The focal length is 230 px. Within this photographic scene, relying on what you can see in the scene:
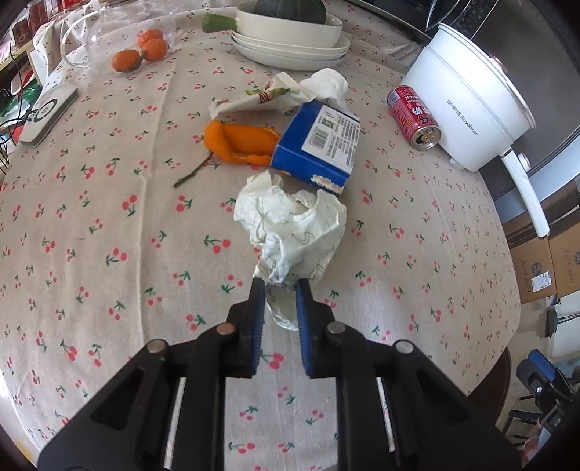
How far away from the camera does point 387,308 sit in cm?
15.3

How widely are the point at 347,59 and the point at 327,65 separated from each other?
0.125 metres

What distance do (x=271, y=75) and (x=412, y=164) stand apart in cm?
20.4

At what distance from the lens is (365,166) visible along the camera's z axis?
0.202 m

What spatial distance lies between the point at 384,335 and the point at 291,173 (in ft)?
0.461

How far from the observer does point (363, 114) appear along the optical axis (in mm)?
241

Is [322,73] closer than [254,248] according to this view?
No

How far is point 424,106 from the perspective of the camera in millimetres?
221

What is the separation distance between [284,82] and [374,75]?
0.791 feet

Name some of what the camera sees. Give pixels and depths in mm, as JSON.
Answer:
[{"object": "crumpled paper wrapper", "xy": [290, 226], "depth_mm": 118}, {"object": "blue carton", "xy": [319, 145], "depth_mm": 157}]

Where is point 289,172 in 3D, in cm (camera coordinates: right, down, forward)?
(0.0, -4.6, 16.1)

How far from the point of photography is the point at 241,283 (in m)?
0.143

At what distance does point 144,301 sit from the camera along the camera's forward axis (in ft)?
0.392

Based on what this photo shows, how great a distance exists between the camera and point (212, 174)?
0.164 m

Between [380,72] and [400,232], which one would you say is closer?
[400,232]

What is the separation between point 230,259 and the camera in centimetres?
14.7

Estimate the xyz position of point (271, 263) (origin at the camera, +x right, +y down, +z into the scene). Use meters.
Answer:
(-0.010, 0.015, 0.118)

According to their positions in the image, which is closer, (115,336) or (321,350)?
(321,350)
